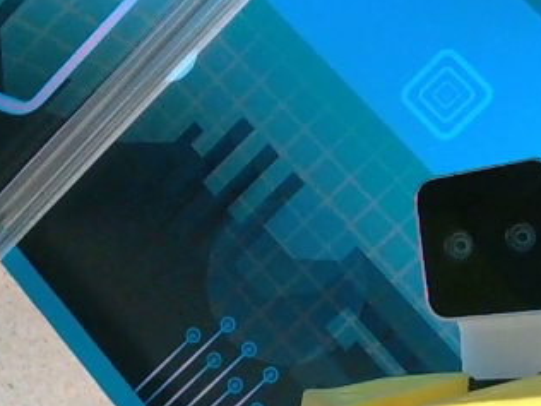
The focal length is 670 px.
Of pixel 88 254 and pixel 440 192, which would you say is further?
pixel 88 254

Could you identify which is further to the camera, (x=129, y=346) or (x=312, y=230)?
(x=129, y=346)

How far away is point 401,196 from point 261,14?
0.850 feet

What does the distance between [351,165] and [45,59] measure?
32.2 centimetres

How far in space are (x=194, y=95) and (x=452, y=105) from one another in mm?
292

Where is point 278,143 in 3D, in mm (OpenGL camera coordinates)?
(11, 65, -746)

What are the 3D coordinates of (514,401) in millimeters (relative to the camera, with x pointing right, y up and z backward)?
(37, -30, -97)

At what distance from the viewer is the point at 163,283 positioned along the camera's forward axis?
30.58 inches

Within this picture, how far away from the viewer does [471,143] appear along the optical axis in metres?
0.68

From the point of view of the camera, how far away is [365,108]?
71.7 centimetres

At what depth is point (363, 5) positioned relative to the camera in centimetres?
72.6

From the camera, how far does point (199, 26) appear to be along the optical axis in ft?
2.49

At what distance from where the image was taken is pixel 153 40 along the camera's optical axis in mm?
769

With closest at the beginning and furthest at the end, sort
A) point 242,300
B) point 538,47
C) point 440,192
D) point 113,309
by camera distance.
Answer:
point 440,192, point 538,47, point 242,300, point 113,309

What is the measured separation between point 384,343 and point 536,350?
1.756 ft

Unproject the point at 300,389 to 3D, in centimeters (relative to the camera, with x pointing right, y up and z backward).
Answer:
(3.3, -20.2, -71.3)

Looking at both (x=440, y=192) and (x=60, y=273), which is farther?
(x=60, y=273)

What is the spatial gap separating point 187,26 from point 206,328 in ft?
1.09

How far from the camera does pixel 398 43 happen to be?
71.1 cm

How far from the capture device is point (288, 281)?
28.68 inches

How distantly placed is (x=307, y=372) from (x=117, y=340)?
229 mm

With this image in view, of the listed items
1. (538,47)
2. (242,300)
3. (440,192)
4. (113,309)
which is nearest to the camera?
(440,192)

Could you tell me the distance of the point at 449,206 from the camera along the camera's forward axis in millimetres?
191
